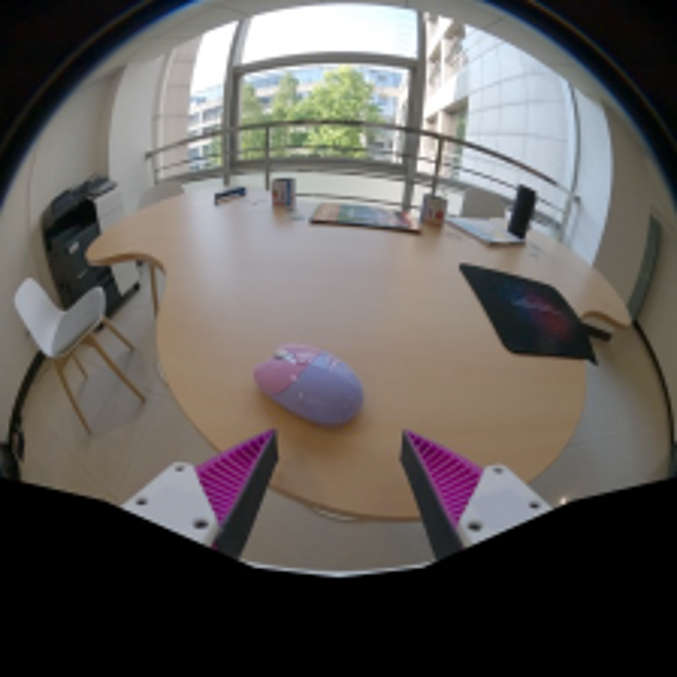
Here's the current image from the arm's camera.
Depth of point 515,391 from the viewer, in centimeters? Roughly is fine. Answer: 25 cm
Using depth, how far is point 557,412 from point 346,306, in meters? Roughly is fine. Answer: 0.31 m
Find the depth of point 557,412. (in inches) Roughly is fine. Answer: 9 in
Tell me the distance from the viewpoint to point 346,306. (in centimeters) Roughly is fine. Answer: 35 cm
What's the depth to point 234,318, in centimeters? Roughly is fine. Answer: 32 cm
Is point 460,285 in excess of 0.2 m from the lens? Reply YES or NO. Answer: YES
